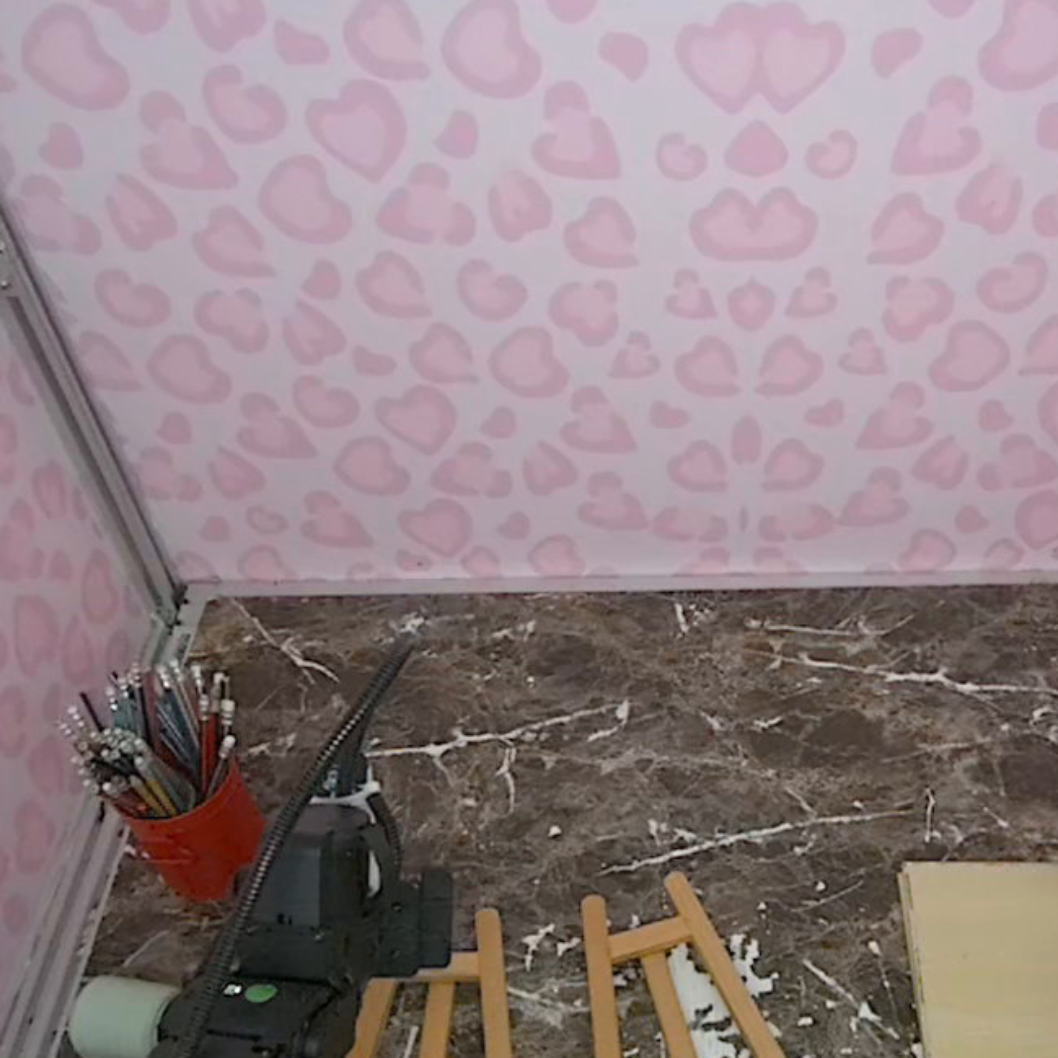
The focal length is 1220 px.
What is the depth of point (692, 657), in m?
1.176
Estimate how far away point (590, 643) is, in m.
1.198
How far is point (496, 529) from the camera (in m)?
1.223
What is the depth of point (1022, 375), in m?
1.095
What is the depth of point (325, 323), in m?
1.052
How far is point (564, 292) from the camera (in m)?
1.034
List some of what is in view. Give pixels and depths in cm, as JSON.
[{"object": "coloured pencils bundle", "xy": [158, 739], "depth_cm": 97.1}]
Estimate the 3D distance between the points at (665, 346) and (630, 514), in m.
0.196
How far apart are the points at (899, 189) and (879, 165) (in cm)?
2.7
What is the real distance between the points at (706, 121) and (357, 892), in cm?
63.3
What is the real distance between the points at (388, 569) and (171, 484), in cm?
22.0
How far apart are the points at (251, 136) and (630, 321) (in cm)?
32.5
